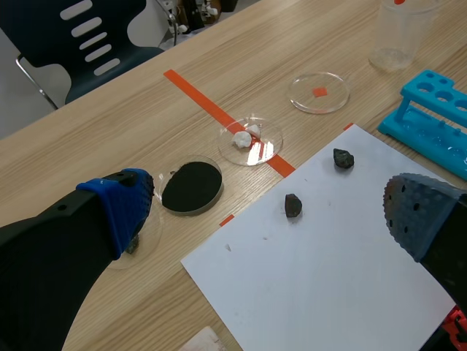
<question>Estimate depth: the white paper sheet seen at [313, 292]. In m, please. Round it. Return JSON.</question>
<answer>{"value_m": 0.28}</answer>
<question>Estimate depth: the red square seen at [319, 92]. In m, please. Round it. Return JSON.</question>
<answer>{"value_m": 0.45}</answer>
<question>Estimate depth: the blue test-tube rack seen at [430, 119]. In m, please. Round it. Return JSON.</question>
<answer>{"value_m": 0.37}</answer>
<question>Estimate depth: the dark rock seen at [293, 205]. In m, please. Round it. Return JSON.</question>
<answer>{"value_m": 0.32}</answer>
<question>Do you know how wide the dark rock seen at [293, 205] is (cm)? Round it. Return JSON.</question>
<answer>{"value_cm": 2}</answer>
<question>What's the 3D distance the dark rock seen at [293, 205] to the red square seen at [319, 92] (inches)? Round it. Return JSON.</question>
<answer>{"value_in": 9}</answer>
